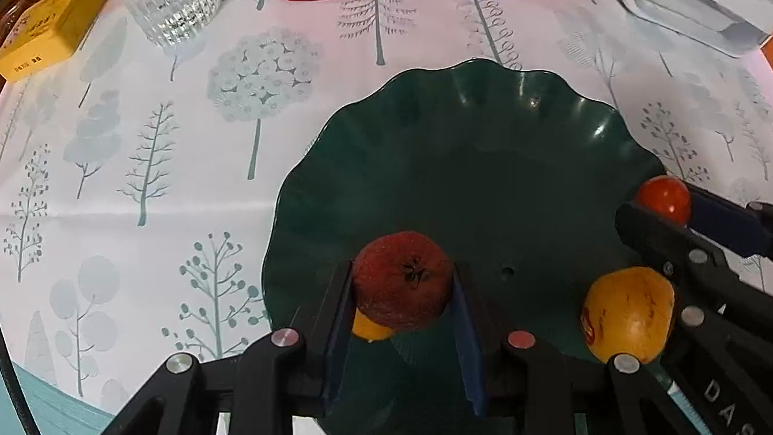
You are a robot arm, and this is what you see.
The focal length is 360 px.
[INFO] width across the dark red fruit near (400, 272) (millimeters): 30
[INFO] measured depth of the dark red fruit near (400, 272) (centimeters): 10.4
